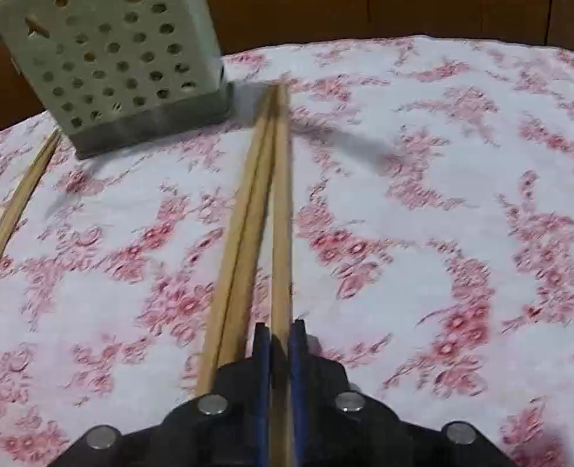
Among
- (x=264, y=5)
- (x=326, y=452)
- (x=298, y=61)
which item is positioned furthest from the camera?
(x=264, y=5)

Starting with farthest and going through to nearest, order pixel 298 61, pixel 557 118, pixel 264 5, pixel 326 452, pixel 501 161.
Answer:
pixel 264 5 > pixel 298 61 > pixel 557 118 > pixel 501 161 > pixel 326 452

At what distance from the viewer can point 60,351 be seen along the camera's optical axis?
141mm

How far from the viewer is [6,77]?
4.043ft

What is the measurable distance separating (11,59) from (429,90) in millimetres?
1819

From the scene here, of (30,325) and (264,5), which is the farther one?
(264,5)

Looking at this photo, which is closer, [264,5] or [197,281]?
[197,281]

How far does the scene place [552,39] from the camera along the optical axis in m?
1.075

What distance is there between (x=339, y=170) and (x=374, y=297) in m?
0.077

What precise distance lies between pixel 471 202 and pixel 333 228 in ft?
0.232

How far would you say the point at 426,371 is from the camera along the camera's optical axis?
0.115m

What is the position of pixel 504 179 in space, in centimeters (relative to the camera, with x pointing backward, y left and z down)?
(-16.7, -11.7, -3.0)

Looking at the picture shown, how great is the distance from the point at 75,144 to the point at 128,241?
12.2cm

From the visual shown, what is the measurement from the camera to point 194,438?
6.4cm

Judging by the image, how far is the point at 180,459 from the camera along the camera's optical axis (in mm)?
58

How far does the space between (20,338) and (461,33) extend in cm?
157.3

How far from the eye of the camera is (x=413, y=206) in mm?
165

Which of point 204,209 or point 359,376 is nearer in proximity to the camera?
point 359,376

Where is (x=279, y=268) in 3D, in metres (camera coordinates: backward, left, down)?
(-0.152, 0.003, 0.015)

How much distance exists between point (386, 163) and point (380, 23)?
1.284 m

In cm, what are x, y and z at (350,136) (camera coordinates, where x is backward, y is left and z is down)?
(-20.6, -3.7, -5.7)

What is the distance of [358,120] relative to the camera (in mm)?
215

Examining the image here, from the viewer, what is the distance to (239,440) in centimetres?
6.7
